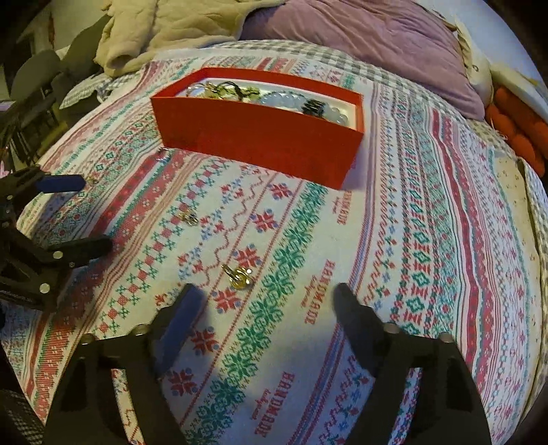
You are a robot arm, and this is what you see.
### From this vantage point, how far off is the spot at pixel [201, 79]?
The spot at pixel [201, 79] sits about 0.200 metres away.

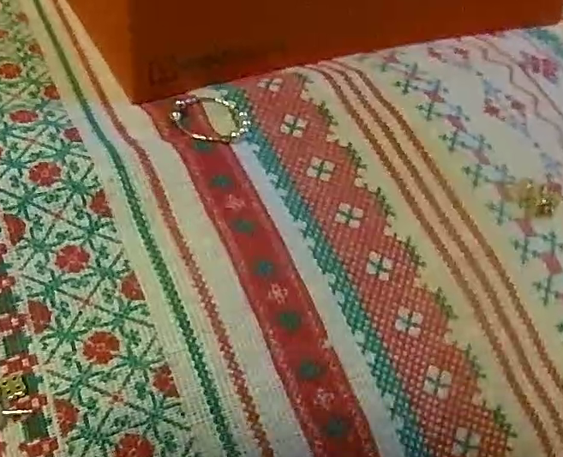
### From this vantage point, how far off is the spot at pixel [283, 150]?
The spot at pixel [283, 150] sits about 0.156 metres away.

